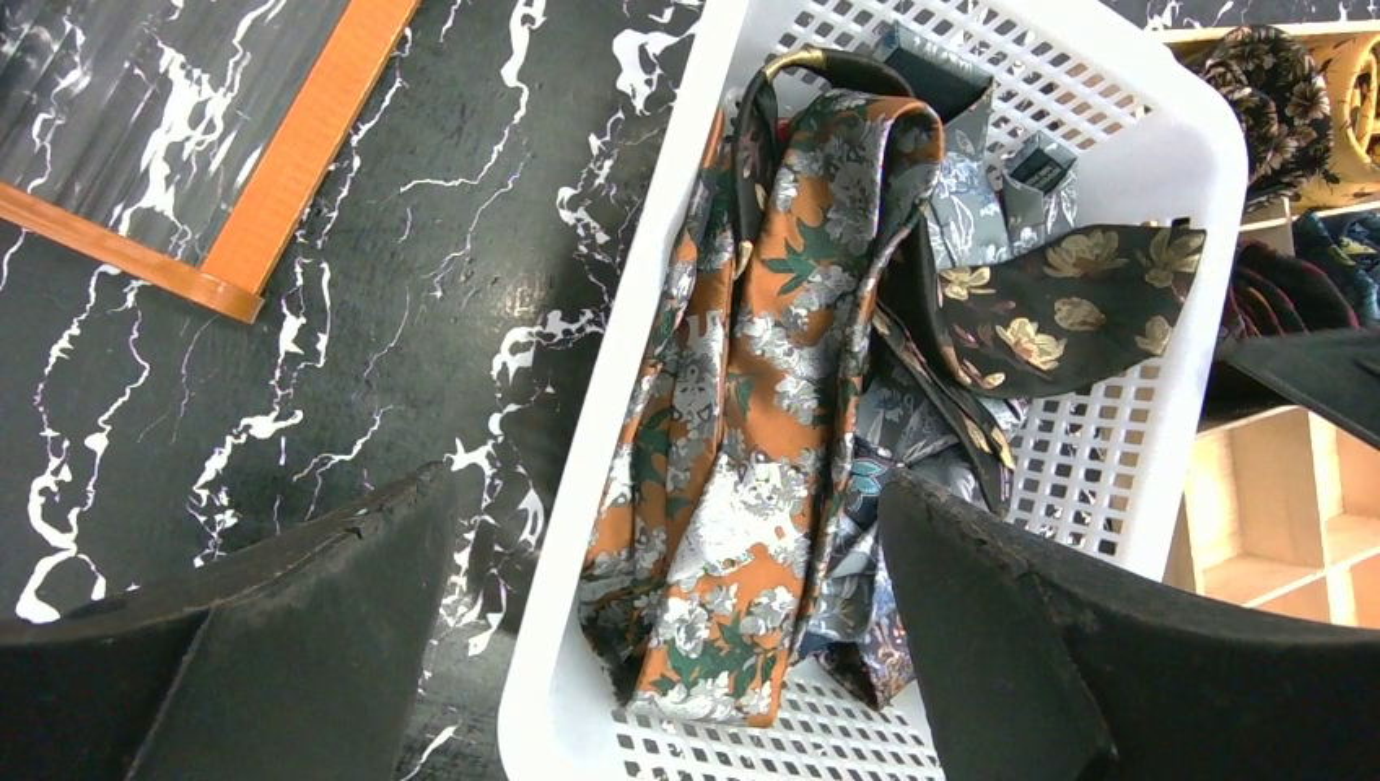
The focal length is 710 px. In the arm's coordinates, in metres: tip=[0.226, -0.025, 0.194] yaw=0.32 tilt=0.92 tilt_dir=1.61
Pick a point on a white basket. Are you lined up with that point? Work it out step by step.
White basket: pixel (1084, 72)
Where the gripper would land, going straight down: (587, 453)
Error right in the image ≈ 0.221 m
Error up in the image ≈ 0.159 m
Image right, in the arm's axes = (cos(yaw), sin(yaw)) = (cos(0.32), sin(0.32)) = (0.949, 0.315)
Image up, in the arm's axes = (-sin(yaw), cos(yaw)) = (-0.315, 0.949)
Move = error right × image right + error up × image up = 0.221 × (0.949, 0.315) + 0.159 × (-0.315, 0.949) = (0.160, 0.221) m
Target = tip + move = (0.226, -0.025) + (0.160, 0.221) = (0.386, 0.196) m
Length of the move = √(0.160² + 0.221²) = 0.273 m
Lined up (within 0.02 m)? 0.273 ≥ 0.02, so no
